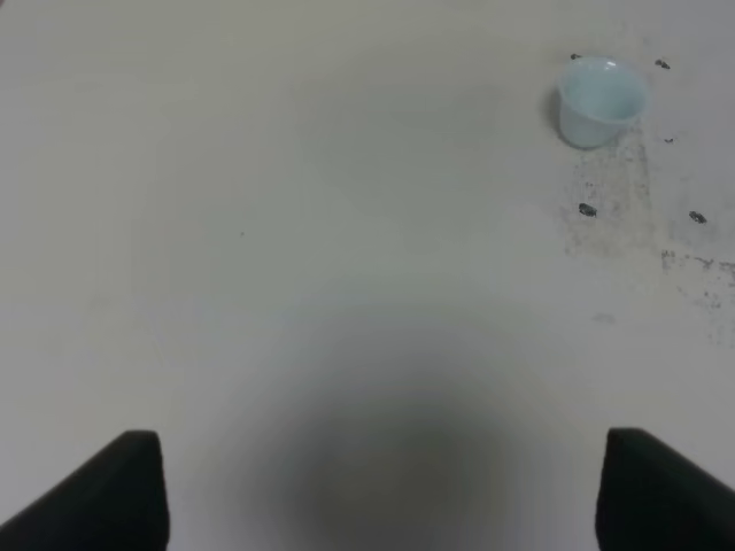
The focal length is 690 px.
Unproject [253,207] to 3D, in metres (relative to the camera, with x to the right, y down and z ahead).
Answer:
(-0.075, -0.045, 0.431)

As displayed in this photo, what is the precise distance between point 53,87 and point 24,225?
0.376 ft

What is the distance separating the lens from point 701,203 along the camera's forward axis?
0.466m

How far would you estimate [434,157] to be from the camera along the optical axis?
467 millimetres

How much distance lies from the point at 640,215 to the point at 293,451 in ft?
0.886

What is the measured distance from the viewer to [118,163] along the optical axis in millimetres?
439

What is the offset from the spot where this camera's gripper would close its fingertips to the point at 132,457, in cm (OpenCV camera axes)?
(-4.0, -0.3, -1.7)

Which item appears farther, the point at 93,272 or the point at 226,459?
the point at 93,272

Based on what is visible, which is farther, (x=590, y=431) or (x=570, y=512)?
(x=590, y=431)

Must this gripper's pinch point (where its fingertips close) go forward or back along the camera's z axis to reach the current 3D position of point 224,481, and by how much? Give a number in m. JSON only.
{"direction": "forward", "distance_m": 0.217}

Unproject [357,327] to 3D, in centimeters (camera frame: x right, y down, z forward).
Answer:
(-0.9, 2.7, 39.2)

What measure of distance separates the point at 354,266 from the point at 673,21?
361mm

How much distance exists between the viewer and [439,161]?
46.5cm

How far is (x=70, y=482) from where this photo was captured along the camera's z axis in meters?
0.099

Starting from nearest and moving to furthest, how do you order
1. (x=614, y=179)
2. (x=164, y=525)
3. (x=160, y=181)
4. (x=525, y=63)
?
(x=164, y=525), (x=160, y=181), (x=614, y=179), (x=525, y=63)

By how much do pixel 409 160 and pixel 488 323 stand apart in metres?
0.129

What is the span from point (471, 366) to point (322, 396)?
0.084 m

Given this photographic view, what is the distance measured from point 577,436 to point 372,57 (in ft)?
1.002

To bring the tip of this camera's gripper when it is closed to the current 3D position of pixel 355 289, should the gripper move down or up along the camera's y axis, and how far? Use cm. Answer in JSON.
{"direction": "up", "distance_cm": 2.4}

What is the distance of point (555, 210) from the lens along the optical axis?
45.1 centimetres

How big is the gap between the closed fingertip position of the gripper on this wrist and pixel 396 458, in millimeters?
238

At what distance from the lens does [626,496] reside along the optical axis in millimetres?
112

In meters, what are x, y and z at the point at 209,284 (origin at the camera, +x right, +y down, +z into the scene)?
(-0.094, 0.002, 0.398)

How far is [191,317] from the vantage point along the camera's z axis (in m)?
0.386

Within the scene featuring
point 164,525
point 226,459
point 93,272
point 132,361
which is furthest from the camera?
point 93,272

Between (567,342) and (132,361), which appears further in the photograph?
(567,342)

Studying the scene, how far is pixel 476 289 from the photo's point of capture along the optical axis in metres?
0.413
